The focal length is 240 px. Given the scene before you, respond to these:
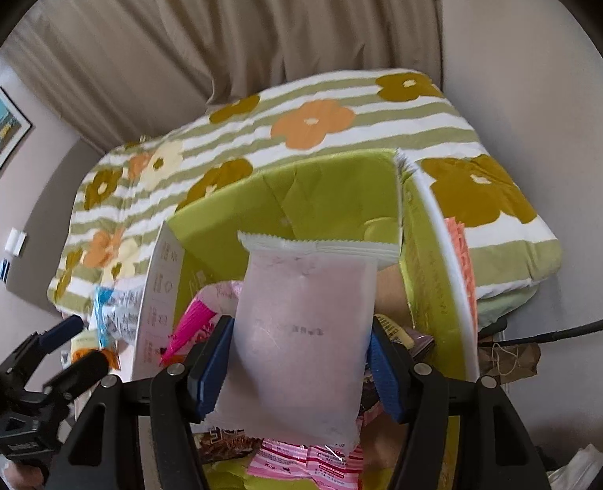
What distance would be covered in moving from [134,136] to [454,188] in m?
1.66

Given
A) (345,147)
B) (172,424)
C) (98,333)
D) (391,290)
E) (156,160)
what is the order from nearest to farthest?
(172,424), (391,290), (98,333), (345,147), (156,160)

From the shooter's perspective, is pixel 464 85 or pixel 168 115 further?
pixel 168 115

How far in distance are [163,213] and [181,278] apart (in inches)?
25.09

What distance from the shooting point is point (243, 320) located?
112mm

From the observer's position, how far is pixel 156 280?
204 mm

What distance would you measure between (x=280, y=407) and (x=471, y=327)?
10.9 centimetres

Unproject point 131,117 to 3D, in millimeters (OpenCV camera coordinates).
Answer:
(-994, -775, 1023)

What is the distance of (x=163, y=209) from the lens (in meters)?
0.76

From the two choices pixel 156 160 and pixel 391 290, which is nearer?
pixel 391 290

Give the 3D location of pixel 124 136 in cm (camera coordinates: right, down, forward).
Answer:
(-111.8, -71.8, 112.7)

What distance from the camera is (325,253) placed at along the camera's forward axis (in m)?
0.13

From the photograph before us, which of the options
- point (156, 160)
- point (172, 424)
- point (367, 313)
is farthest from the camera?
point (156, 160)

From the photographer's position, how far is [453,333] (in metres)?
0.12

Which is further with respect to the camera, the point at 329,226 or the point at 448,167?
the point at 448,167

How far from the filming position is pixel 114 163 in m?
1.03

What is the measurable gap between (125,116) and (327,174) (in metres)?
1.51

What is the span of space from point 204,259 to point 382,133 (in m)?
0.58

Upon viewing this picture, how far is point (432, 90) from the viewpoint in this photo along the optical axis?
649mm

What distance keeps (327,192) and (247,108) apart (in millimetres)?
888

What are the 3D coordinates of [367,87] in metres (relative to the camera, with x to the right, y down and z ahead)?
(0.246, -0.589, 0.738)

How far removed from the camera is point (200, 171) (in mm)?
783

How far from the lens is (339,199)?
22.3 cm
